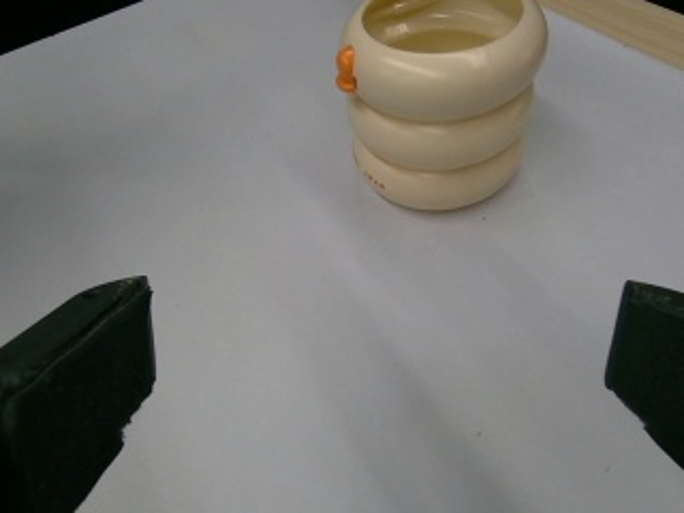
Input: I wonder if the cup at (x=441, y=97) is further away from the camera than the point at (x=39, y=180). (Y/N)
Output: N.
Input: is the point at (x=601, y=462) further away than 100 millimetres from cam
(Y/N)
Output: Y.
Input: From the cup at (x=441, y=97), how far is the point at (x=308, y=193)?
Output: Approx. 11.9 centimetres.
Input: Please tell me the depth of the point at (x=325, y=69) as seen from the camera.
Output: Approx. 38.6 centimetres.
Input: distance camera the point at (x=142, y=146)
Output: Approx. 35.8 centimetres.
